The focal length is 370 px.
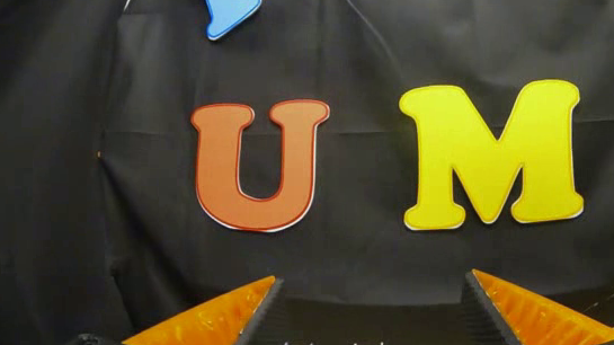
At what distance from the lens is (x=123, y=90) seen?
0.796 m

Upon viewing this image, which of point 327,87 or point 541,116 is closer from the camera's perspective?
point 541,116

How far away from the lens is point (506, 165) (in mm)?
540

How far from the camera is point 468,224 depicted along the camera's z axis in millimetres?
569

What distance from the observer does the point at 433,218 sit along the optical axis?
58.6cm

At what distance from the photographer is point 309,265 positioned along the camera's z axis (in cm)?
65.5

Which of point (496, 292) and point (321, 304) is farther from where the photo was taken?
point (321, 304)

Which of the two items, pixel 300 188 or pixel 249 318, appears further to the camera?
pixel 300 188

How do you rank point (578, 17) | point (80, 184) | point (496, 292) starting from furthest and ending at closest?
point (80, 184), point (578, 17), point (496, 292)

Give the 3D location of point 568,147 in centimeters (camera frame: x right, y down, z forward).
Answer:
(44.9, -3.7, 50.2)

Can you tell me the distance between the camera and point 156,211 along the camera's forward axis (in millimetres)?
754

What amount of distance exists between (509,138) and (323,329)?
538 millimetres

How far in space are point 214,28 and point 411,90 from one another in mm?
503

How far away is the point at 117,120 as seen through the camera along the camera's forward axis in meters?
0.789

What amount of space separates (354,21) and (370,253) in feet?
1.657

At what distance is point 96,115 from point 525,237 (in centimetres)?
97.8

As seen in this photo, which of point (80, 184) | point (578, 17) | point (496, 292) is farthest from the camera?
point (80, 184)

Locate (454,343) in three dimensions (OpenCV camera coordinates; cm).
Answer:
(26.4, 39.2, 59.0)

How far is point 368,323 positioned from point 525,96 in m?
0.554

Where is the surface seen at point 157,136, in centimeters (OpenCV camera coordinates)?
(-34.4, -8.0, 76.5)

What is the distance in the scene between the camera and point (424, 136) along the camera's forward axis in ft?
1.933

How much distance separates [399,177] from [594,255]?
422 millimetres

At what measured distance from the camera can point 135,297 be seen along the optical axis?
76.8 cm
